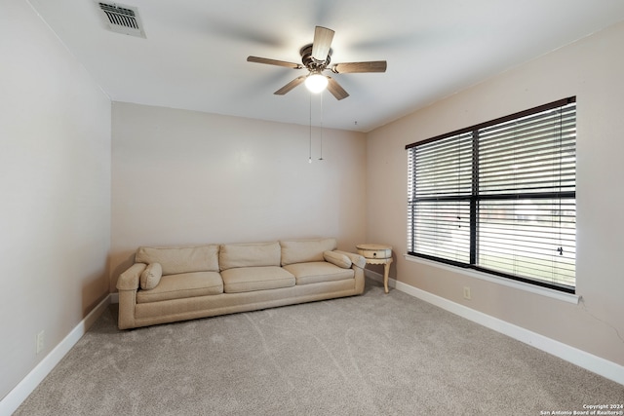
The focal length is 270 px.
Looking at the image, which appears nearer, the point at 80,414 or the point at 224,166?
the point at 80,414

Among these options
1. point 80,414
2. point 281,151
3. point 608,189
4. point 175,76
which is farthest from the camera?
point 281,151

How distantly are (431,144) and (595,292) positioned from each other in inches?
87.1

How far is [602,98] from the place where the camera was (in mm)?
2049

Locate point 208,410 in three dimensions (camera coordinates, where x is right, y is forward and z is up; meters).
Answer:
(-0.64, 1.66, -1.25)

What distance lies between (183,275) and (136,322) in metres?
0.68

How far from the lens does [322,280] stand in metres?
3.55

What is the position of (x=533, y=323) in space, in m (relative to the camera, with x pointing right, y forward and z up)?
(2.00, 2.44, -1.05)

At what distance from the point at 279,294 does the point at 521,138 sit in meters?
3.05

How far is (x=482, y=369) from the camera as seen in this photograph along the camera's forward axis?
2082 mm

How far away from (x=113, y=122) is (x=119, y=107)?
0.68 ft

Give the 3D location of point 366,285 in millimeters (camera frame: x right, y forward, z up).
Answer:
(852, 4250, -1228)

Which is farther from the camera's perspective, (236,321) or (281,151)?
(281,151)

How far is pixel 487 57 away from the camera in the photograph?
243 centimetres

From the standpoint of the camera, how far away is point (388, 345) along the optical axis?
245 cm

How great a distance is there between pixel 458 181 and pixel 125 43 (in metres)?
3.61

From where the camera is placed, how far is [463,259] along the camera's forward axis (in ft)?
10.4

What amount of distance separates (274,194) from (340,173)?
1.25 m

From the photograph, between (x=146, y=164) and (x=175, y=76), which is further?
(x=146, y=164)

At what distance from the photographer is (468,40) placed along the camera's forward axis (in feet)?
7.12

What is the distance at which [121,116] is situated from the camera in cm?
349

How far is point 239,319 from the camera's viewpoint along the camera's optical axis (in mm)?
3027

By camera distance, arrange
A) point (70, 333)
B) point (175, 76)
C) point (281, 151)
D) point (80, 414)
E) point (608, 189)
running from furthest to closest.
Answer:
1. point (281, 151)
2. point (175, 76)
3. point (70, 333)
4. point (608, 189)
5. point (80, 414)
